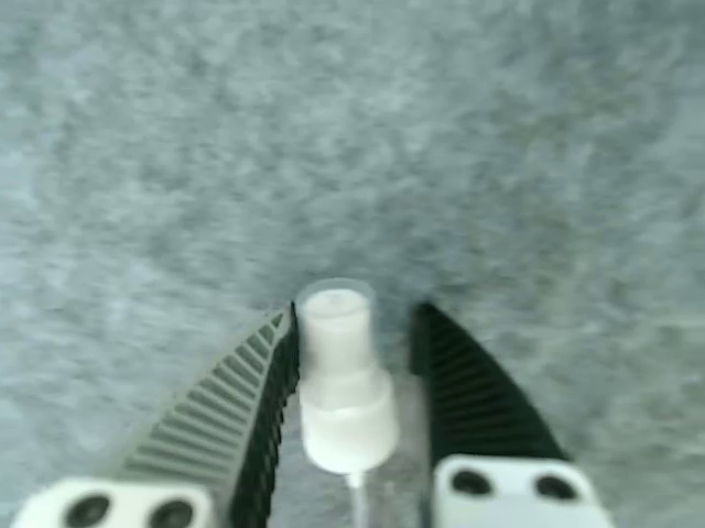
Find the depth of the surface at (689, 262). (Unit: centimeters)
11.4 centimeters.
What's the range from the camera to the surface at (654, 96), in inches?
3.8 inches.
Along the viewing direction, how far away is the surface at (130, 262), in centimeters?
11.1 centimeters.
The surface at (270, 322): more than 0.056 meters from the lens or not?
Yes.
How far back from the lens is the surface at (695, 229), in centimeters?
11.0 centimeters.
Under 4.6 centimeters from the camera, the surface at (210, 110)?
No.
